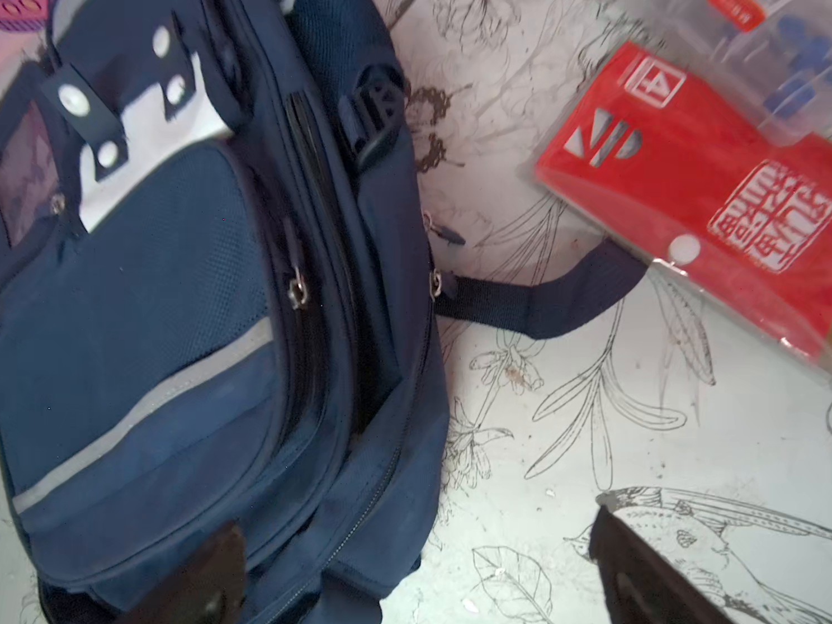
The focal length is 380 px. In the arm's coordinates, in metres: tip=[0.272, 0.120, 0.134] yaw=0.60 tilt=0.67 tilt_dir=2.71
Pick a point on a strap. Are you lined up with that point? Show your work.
Strap: at (530, 303)
Spot straight below the gripper: (498, 444)
Gap right in the image ≈ 0.022 m
Gap up in the image ≈ 0.069 m
Image right, in the arm's axes = (cos(yaw), sin(yaw)) = (cos(0.60), sin(0.60)) = (0.825, 0.565)
Image up, in the arm's axes = (-sin(yaw), cos(yaw)) = (-0.565, 0.825)
Move = gap right * image right + gap up * image up = 0.022 * (0.825, 0.565) + 0.069 * (-0.565, 0.825) = (-0.021, 0.069) m
Goal = tip + move = (0.272, 0.120) + (-0.021, 0.069) = (0.251, 0.189) m
Length of the move = sqrt((-0.021)^2 + 0.069^2) = 0.072 m
Lined up (within 0.02 m)? 0.072 >= 0.02, so no
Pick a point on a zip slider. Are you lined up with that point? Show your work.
Zip slider: at (296, 289)
Spot straight below the gripper: (498, 444)
Gap right in the image ≈ -0.067 m
Gap up in the image ≈ 0.071 m
Image right, in the arm's axes = (cos(yaw), sin(yaw)) = (cos(0.60), sin(0.60)) = (0.825, 0.565)
Image up, in the arm's axes = (-sin(yaw), cos(yaw)) = (-0.565, 0.825)
Move = gap right * image right + gap up * image up = -0.067 * (0.825, 0.565) + 0.071 * (-0.565, 0.825) = (-0.095, 0.021) m
Goal = tip + move = (0.272, 0.120) + (-0.095, 0.021) = (0.177, 0.141) m
Length of the move = sqrt((-0.095)^2 + 0.021^2) = 0.097 m
Lined up (within 0.02 m)? 0.097 >= 0.02, so no
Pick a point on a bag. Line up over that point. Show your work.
Bag: at (213, 280)
Spot straight below the gripper: (498, 444)
Gap right in the image ≈ -0.109 m
Gap up in the image ≈ 0.077 m
Image right, in the arm's axes = (cos(yaw), sin(yaw)) = (cos(0.60), sin(0.60)) = (0.825, 0.565)
Image up, in the arm's axes = (-sin(yaw), cos(yaw)) = (-0.565, 0.825)
Move = gap right * image right + gap up * image up = -0.109 * (0.825, 0.565) + 0.077 * (-0.565, 0.825) = (-0.133, 0.002) m
Goal = tip + move = (0.272, 0.120) + (-0.133, 0.002) = (0.139, 0.122) m
Length of the move = sqrt((-0.133)^2 + 0.002^2) = 0.133 m
Lined up before moving (within 0.02 m)? 0.133 >= 0.02, so no
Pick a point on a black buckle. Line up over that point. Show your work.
Black buckle: at (370, 110)
Spot straight below the gripper: (498, 444)
Gap right in the image ≈ -0.048 m
Gap up in the image ≈ 0.156 m
Image right, in the arm's axes = (cos(yaw), sin(yaw)) = (cos(0.60), sin(0.60)) = (0.825, 0.565)
Image up, in the arm's axes = (-sin(yaw), cos(yaw)) = (-0.565, 0.825)
Move = gap right * image right + gap up * image up = -0.048 * (0.825, 0.565) + 0.156 * (-0.565, 0.825) = (-0.128, 0.102) m
Goal = tip + move = (0.272, 0.120) + (-0.128, 0.102) = (0.144, 0.222) m
Length of the move = sqrt((-0.128)^2 + 0.102^2) = 0.164 m
Lined up before moving (within 0.02 m)? 0.164 >= 0.02, so no
